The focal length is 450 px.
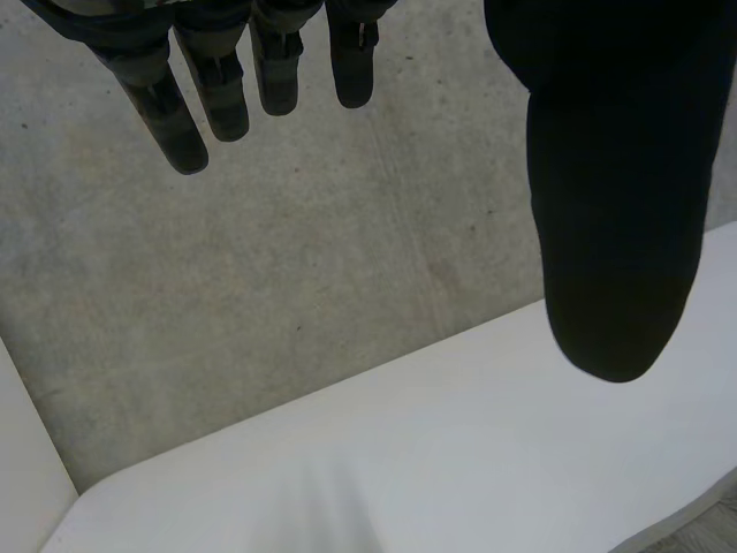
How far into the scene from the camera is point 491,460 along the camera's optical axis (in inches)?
16.36

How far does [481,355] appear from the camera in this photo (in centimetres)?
62.9

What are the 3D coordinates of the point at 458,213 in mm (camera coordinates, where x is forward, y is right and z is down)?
(712, 140, -105)

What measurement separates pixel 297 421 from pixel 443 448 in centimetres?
23.4

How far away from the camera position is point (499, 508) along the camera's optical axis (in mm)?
357

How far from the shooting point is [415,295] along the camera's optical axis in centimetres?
70.9

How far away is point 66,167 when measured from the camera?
578 millimetres

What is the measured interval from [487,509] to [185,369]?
0.460m

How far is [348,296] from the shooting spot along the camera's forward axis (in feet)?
2.248

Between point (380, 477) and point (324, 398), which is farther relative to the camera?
point (324, 398)

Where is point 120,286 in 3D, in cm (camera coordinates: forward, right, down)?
(61.1, -33.9, 0.8)

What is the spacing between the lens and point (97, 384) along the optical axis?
2.033ft

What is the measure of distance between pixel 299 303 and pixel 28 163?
0.391 metres

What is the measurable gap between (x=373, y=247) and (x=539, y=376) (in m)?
0.297

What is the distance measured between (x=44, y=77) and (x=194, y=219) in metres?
0.244

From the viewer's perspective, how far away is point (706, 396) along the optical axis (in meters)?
0.407

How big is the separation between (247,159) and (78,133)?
0.693ft

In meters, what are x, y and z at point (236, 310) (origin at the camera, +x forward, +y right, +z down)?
(0.650, -0.191, 0.043)

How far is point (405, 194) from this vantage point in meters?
0.689

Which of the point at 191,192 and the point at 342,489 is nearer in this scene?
the point at 342,489

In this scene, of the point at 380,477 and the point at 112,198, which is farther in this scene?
the point at 112,198
